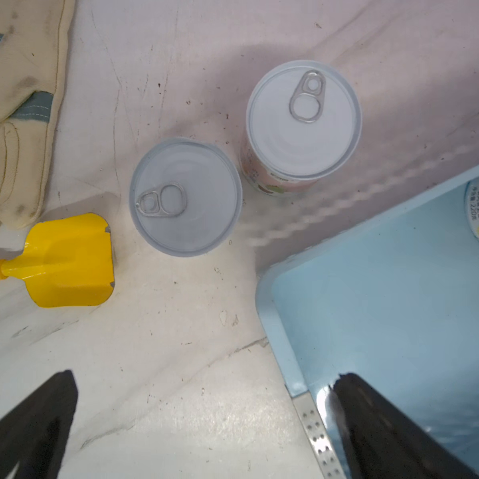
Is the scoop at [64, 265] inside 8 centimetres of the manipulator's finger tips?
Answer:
no
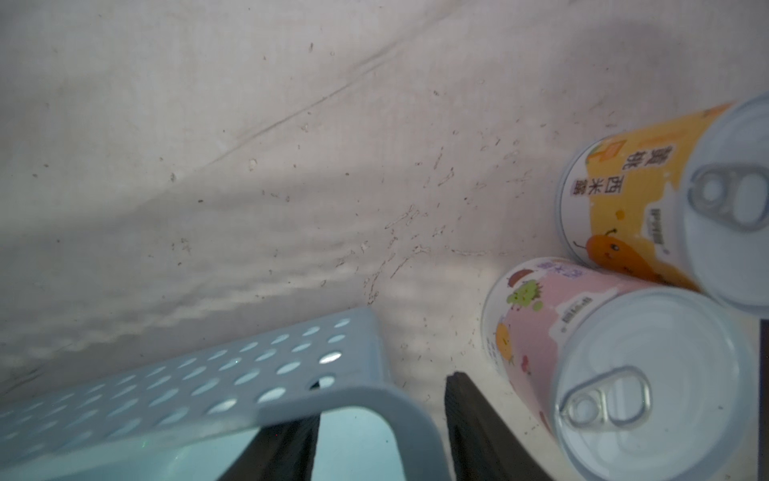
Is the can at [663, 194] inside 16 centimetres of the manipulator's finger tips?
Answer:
yes
